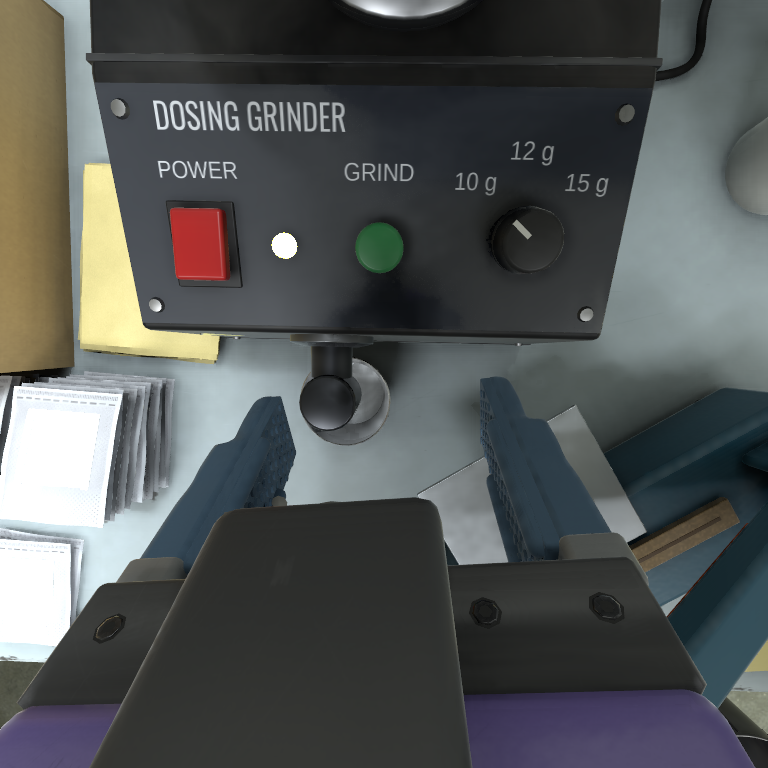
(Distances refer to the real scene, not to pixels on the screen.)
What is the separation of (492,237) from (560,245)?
28 millimetres

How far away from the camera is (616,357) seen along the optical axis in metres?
0.32

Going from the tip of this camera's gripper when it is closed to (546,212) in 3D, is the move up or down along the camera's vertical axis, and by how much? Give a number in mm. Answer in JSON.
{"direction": "up", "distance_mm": 81}

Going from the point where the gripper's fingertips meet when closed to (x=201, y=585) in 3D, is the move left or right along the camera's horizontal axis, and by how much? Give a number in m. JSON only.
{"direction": "left", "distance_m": 0.020}

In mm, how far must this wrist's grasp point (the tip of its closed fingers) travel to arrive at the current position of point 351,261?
75

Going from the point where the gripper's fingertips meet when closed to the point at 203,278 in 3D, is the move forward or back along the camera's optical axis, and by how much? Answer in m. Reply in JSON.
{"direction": "forward", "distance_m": 0.021}

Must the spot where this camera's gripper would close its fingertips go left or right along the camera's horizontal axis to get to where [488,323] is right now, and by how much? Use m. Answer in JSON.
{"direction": "right", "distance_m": 0.050}

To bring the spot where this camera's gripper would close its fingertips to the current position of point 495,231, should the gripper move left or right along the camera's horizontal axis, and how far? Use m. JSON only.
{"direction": "right", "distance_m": 0.048}

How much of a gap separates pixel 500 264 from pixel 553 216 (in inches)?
1.09

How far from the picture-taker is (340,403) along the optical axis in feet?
0.69

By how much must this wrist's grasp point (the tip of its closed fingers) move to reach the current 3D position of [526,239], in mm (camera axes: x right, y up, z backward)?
(58, 71, -5)

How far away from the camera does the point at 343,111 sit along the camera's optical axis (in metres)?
0.16

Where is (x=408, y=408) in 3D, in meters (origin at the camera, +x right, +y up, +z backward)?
(0.020, -0.020, -0.329)

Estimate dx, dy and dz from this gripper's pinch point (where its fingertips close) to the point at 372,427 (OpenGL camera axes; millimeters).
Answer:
(-8, -19, -142)

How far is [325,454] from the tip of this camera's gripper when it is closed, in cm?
18.8

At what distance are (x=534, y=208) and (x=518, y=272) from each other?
0.99 inches

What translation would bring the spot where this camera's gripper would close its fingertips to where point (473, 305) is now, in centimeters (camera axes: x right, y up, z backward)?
(4.3, 5.0, -3.2)

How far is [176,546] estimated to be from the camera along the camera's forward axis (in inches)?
3.63

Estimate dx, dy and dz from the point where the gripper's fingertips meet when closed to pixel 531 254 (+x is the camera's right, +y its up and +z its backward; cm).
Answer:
(6.1, 6.6, -0.7)

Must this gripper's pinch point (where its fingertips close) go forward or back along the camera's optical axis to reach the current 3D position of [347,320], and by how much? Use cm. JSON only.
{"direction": "forward", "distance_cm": 3.7}
